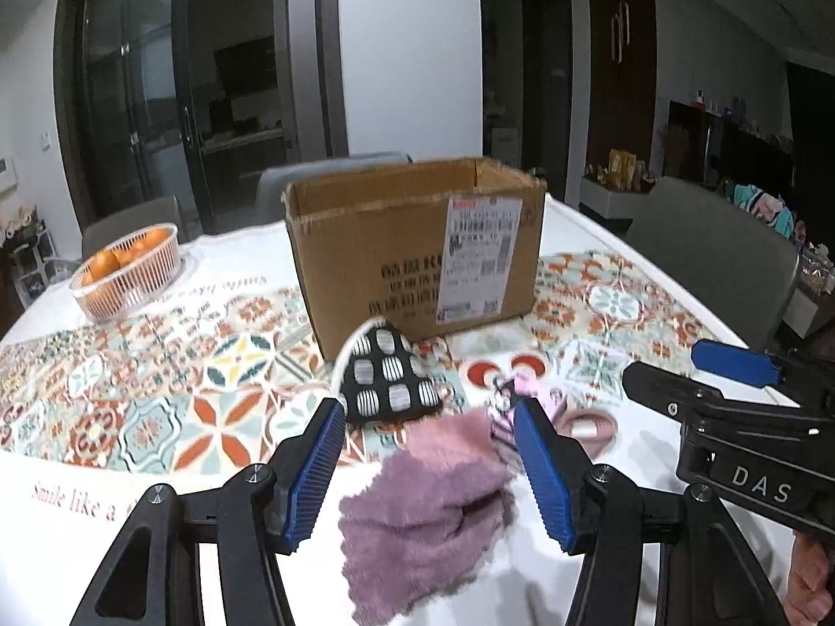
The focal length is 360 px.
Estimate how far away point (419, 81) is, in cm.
123.1
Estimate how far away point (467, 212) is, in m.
0.29
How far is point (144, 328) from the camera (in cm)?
39.6
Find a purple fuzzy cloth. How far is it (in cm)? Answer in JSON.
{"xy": [434, 505], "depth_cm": 17.6}
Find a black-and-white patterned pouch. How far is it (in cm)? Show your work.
Position in the image: (387, 378)
Edge pixels: (358, 328), (401, 424)
Size in the image = sqrt((401 - 358)^2 + (424 - 328)^2) = 105 px
True size ≈ 8.3 cm
Depth = focal length * true size / size in the image = 360 * 8.3 / 105 = 28.5 cm
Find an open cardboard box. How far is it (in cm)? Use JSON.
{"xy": [416, 245], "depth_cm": 29.2}
